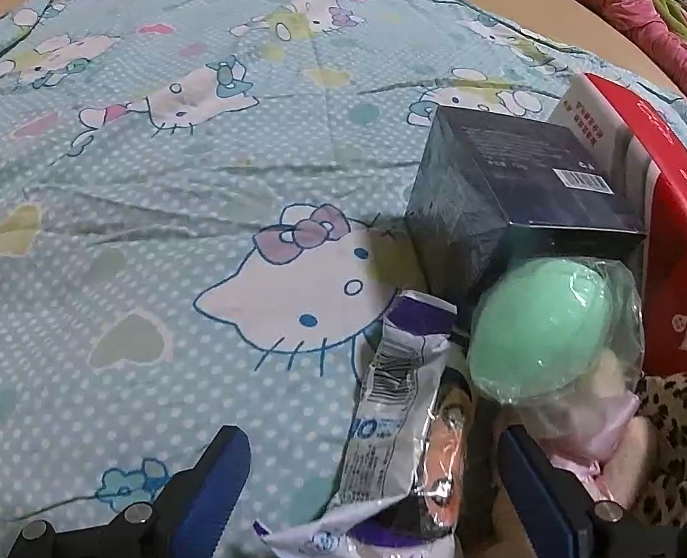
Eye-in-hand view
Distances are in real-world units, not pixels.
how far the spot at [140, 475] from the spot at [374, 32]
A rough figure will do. 35 cm
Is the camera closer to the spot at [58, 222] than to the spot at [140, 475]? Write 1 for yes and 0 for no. 0
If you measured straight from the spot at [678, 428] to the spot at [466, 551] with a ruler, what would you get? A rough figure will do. 8 cm
